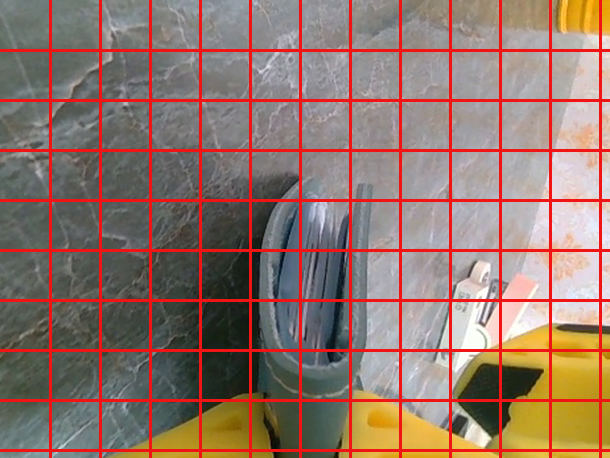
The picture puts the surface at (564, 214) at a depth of six hundred millimetres.
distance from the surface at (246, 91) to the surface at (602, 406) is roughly one hundred eighteen millimetres
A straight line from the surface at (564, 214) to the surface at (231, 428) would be six hundred eight millimetres long.
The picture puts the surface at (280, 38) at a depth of one hundred eighteen millimetres.
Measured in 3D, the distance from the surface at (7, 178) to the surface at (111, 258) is twenty-five millimetres.
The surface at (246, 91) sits one hundred thirteen millimetres from the camera.
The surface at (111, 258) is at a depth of ninety-four millimetres.
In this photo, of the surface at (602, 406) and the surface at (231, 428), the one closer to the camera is the surface at (231, 428).
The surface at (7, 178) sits seventy-four millimetres from the camera.
